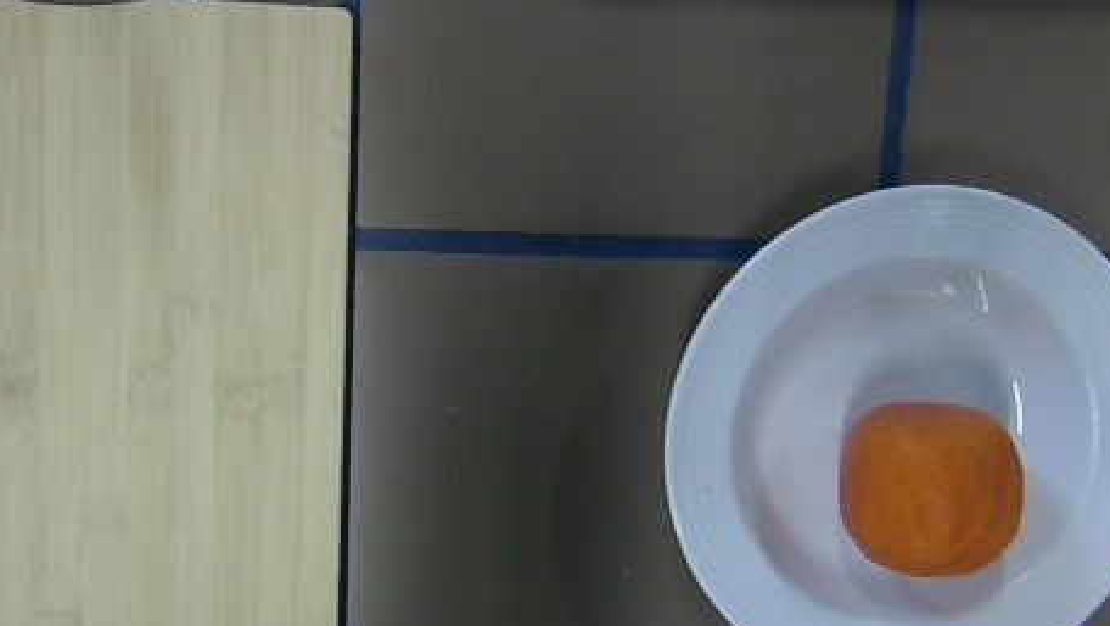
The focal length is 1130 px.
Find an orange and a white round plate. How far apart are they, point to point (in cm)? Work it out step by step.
Orange: at (931, 471), depth ≈ 45.7 cm
White round plate: at (916, 293), depth ≈ 49.5 cm
Offset in the image plane ≈ 7.5 cm
Depth offset = 49.5 − 45.7 = 3.8 cm
Straight-line distance = √(offset in the image plane² + depth offset²) = √(7.5² + 3.8²) = 8.4 cm
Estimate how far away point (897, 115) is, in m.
0.501
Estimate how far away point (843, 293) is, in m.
0.489
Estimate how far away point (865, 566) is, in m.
0.521
